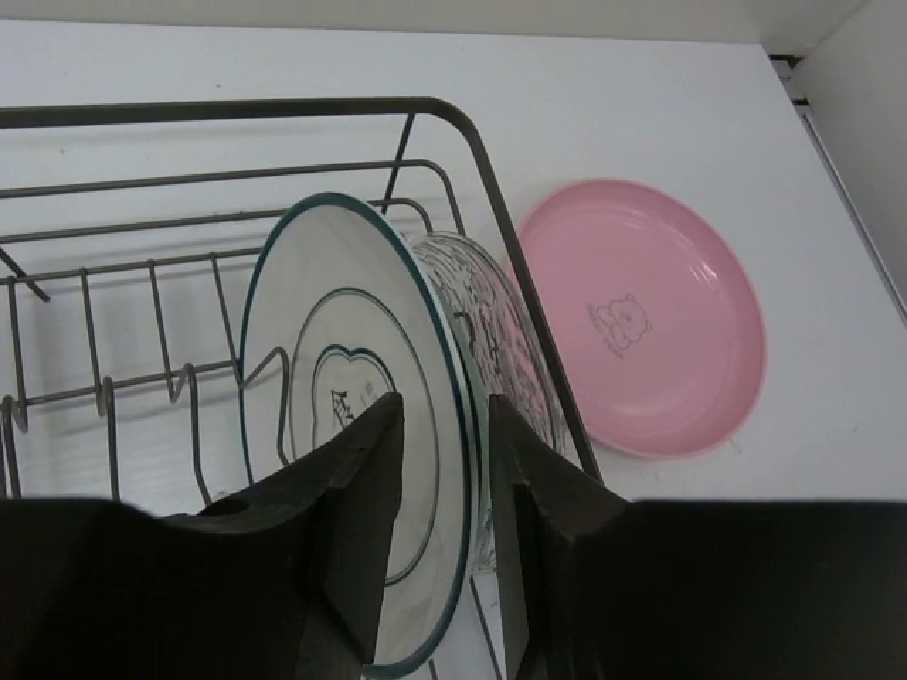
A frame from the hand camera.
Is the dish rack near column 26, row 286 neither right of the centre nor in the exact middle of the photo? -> yes
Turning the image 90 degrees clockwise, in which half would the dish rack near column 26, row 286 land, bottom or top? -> top
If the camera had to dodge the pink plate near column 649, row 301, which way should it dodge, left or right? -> left
